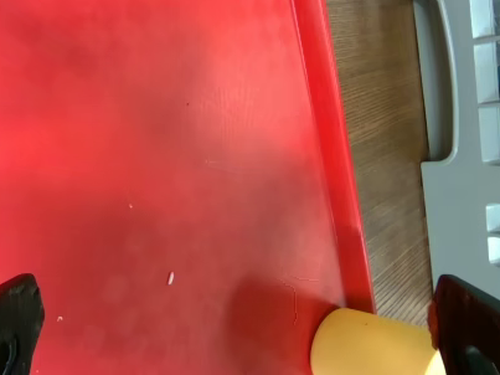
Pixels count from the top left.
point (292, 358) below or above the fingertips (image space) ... Below.
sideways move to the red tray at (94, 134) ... Left: 2.6 in.
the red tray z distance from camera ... 7.3 in.
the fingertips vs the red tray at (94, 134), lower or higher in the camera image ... Lower.
